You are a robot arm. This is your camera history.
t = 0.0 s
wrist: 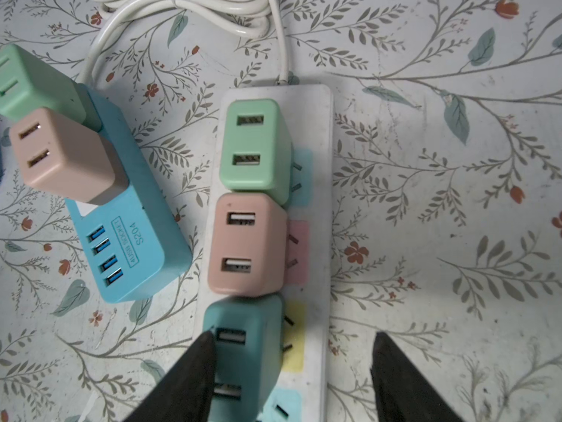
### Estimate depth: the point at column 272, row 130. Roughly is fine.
Around 11 cm.

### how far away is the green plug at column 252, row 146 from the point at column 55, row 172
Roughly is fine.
Around 11 cm.

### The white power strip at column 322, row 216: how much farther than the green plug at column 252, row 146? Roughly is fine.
Around 3 cm.

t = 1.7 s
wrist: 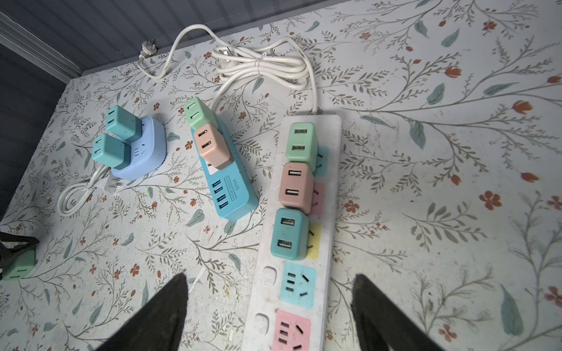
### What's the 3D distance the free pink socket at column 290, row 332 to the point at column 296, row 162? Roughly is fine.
Around 15 cm.

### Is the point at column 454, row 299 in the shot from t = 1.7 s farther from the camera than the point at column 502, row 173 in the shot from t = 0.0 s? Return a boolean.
True

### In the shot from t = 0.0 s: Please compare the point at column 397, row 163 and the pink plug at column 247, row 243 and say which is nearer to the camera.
The pink plug at column 247, row 243.

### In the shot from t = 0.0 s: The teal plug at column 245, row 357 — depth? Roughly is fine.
Around 10 cm.

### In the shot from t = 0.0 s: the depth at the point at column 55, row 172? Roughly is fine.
Around 14 cm.

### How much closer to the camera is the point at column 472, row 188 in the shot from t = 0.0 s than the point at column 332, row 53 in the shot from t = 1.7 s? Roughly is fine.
16 cm.

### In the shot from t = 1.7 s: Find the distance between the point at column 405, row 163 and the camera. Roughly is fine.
Around 24 cm.

